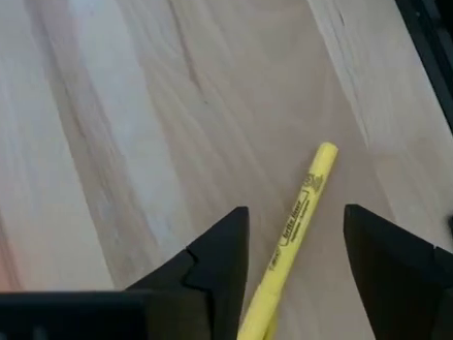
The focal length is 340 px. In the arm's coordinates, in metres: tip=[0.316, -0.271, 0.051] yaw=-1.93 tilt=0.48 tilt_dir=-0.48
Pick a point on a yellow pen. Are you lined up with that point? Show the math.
Yellow pen: pixel (298, 216)
Spot straight below the gripper: (278, 211)
Offset right in the picture ≈ 0.008 m
Offset up in the picture ≈ -0.001 m
Picture right, in the arm's axes = (cos(yaw), sin(yaw)) = (cos(-1.93), sin(-1.93)) = (-0.352, -0.936)
Picture up, in the arm's axes = (-sin(yaw), cos(yaw)) = (0.936, -0.352)
Move = offset right * picture right + offset up * picture up = 0.008 * (-0.352, -0.936) + (-0.001) * (0.936, -0.352) = (-0.004, -0.007) m
Goal = tip + move = (0.316, -0.271) + (-0.004, -0.007) = (0.312, -0.278) m
Length of the move = sqrt((-0.004)^2 + (-0.007)^2) = 0.008 m
Lined up (within 0.02 m)? 0.008 < 0.02, so yes
